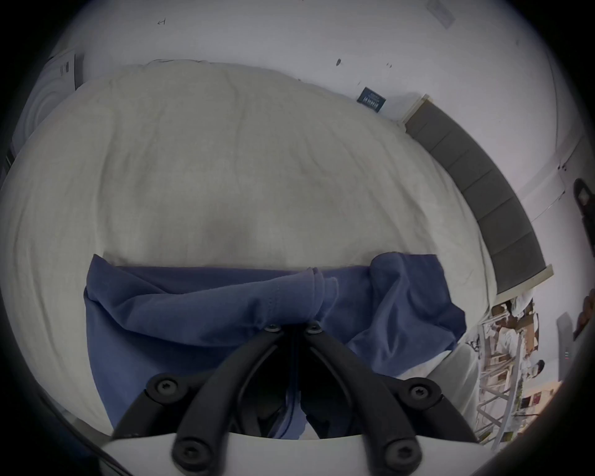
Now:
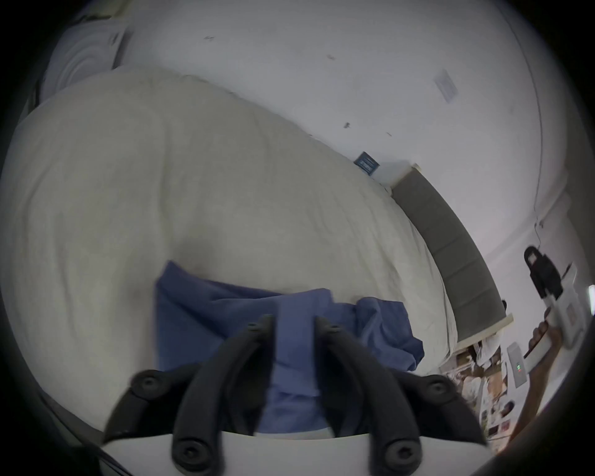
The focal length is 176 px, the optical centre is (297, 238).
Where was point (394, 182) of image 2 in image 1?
[407, 117]
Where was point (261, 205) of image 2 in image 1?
[220, 156]
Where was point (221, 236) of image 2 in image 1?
[162, 206]
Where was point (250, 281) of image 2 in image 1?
[199, 256]
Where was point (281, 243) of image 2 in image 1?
[248, 195]
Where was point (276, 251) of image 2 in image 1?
[239, 208]
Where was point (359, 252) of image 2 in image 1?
[372, 192]
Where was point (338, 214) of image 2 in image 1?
[337, 150]
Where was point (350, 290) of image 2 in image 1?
[361, 245]
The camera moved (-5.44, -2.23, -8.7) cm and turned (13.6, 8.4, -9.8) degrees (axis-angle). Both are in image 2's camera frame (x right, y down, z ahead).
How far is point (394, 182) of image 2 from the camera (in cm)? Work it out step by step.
Same point in image 1: (407, 117)
Lens distortion: too large to triangulate
Depth by eye ≈ 116.8 cm
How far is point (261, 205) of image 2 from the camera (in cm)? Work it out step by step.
Same point in image 1: (220, 156)
Lens distortion: too large to triangulate
Depth by eye ≈ 29.7 cm
